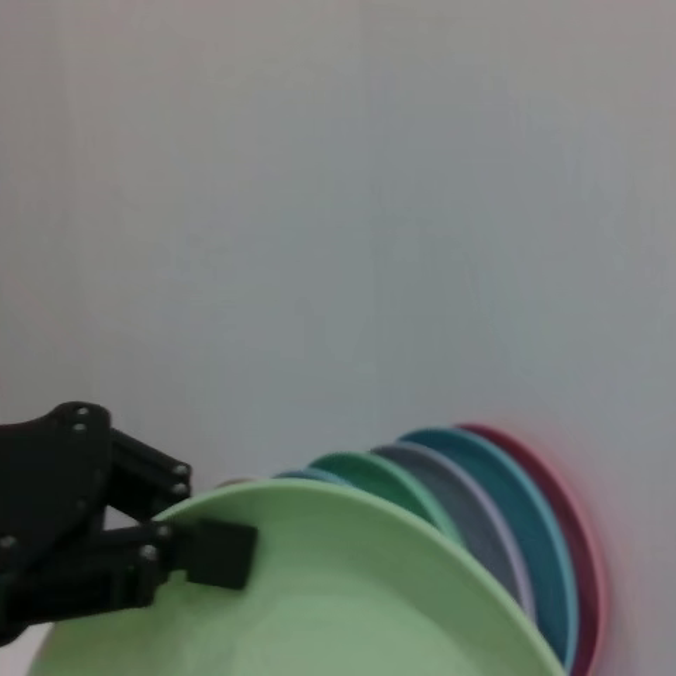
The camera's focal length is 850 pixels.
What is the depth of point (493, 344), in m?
0.536
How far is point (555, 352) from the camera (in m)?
0.505
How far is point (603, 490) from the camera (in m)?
0.497
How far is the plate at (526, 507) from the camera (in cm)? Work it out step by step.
Actual size ~ 13.1 cm
Opposite edges: (444, 428), (578, 614)
Size in pixels = sqrt((578 - 444)**2 + (614 - 428)**2) = 229 px
Depth = focal length * actual size / size in pixels = 850 * 13.1 / 229 = 48.6 cm
